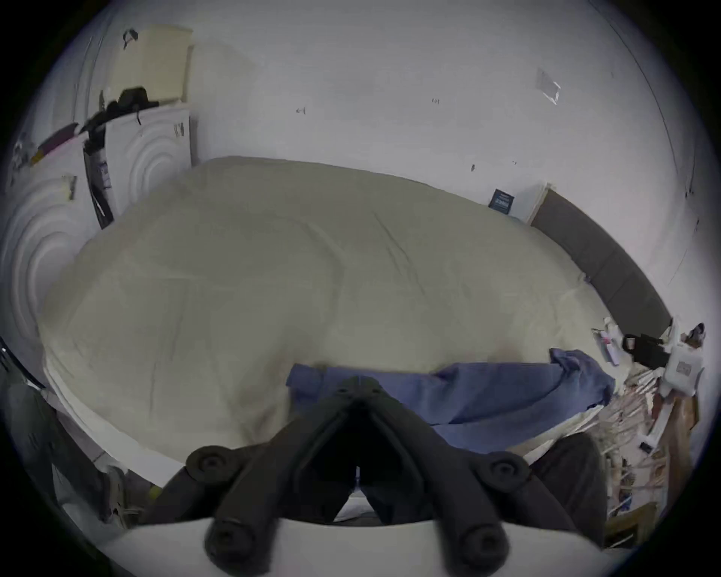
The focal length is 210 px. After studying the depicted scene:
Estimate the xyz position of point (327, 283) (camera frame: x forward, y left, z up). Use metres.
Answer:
(0.326, 0.052, 0.009)

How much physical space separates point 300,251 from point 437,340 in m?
0.271

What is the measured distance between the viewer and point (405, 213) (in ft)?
1.983

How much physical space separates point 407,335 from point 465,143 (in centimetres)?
117.8

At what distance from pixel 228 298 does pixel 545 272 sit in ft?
3.088

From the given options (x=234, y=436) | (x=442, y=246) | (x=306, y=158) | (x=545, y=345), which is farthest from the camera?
(x=306, y=158)

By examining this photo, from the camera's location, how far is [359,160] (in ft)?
3.259

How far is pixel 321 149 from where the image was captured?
94.0 cm

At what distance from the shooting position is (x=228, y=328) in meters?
0.236

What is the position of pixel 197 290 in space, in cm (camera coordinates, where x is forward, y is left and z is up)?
(26.0, 24.7, -0.2)

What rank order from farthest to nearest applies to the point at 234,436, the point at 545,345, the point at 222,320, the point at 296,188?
the point at 296,188 > the point at 545,345 > the point at 222,320 > the point at 234,436

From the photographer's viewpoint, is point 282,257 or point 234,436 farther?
point 282,257

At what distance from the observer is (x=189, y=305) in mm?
240

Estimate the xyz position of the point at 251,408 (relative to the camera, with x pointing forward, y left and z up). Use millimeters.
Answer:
(182, 115, -124)

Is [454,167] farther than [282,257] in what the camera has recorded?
Yes

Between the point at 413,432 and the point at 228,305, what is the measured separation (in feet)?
0.927

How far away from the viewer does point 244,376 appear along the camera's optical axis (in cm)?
20.2

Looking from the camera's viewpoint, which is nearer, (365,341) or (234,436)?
(234,436)

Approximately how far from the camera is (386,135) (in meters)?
0.899

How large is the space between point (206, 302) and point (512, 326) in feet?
1.746

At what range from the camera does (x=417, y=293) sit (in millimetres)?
355

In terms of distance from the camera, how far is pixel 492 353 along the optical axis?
0.296 metres

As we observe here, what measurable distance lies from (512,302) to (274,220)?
1.858ft
